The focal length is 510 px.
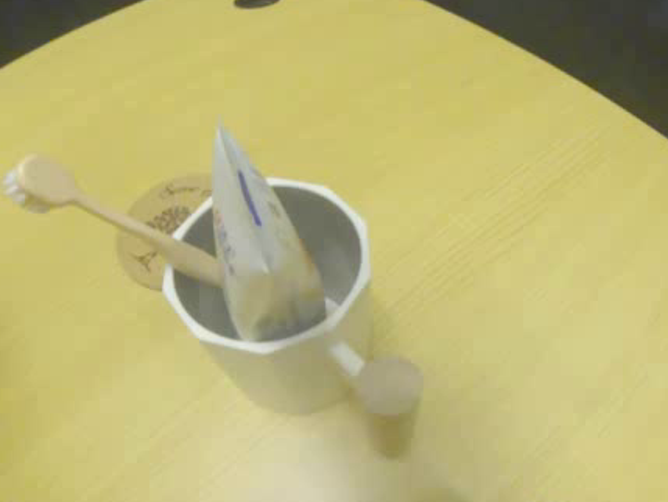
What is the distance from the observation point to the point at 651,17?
0.37m

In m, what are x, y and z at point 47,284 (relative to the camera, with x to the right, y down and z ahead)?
(-0.215, 0.022, 0.325)

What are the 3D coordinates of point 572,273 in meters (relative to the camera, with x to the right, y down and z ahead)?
(0.157, 0.016, 0.303)

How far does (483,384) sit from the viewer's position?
0.26 meters

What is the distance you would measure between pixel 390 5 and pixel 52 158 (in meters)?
0.42

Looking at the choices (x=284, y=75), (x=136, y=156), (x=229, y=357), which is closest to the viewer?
(x=229, y=357)

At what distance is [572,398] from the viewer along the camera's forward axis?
25.1 cm

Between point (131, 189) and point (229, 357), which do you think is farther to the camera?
point (131, 189)

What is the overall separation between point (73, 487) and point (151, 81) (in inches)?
15.95

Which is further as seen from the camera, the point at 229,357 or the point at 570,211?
the point at 570,211

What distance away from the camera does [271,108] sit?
420mm

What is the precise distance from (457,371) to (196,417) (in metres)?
0.15

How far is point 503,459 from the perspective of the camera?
0.769 feet

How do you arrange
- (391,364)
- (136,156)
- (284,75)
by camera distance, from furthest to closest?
(284,75) > (136,156) > (391,364)

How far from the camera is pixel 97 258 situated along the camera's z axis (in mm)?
337

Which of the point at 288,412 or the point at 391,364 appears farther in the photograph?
the point at 288,412

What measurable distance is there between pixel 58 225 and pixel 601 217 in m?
0.42

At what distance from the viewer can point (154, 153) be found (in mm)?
395

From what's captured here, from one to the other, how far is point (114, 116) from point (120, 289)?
212 millimetres

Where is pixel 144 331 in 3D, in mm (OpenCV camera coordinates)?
(-125, 55, 302)

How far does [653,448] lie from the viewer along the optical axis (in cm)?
22.4

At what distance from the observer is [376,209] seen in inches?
13.58

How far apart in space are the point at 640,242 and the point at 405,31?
355mm
